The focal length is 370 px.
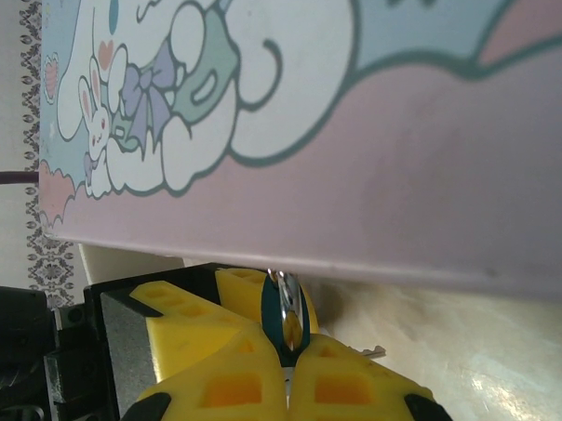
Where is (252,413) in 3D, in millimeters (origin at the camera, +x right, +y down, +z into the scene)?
(-5, 33, 59)

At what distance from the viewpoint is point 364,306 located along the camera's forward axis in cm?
16.0

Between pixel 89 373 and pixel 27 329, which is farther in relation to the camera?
pixel 27 329

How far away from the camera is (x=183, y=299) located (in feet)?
0.45

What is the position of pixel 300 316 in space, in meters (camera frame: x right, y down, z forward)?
(0.005, 0.026, 0.089)

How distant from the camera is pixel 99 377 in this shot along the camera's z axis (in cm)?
15.2

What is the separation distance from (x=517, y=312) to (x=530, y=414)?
26mm

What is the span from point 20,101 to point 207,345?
0.65m

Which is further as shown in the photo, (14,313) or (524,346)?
(14,313)

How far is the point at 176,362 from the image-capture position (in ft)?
0.37

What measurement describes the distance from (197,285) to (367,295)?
8.4cm

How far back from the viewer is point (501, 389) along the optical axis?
10.1cm

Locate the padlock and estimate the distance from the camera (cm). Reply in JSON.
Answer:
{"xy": [284, 318], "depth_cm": 8.9}

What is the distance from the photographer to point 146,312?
12.2 cm

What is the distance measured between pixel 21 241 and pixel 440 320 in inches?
27.99

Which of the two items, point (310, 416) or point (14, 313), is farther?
point (14, 313)

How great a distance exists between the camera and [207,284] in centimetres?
18.1

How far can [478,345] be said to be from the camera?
0.11 meters
